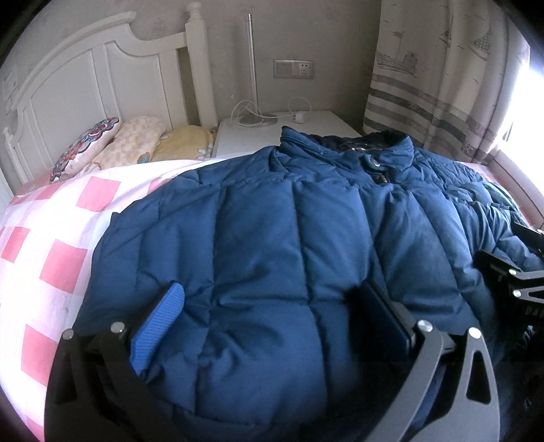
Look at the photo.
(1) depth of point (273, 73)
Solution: 28.8 inches.
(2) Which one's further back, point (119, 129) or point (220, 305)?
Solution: Point (119, 129).
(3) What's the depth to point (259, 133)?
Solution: 27.1 inches.
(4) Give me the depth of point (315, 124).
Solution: 29.1 inches.
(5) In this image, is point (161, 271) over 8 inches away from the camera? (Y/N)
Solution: N.
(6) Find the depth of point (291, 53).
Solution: 26.4 inches.
